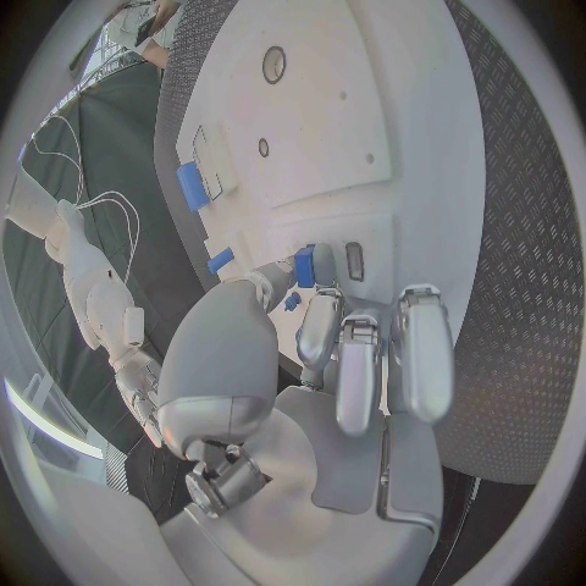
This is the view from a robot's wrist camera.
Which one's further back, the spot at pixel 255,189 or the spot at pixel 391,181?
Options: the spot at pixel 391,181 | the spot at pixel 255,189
the spot at pixel 255,189

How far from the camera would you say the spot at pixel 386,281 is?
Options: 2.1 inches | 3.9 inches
3.9 inches

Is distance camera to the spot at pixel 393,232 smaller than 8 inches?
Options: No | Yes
Yes

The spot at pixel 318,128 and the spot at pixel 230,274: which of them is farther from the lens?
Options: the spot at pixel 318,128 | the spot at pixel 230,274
the spot at pixel 230,274

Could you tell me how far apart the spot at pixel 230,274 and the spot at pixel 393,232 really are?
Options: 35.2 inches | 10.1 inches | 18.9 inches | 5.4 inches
10.1 inches

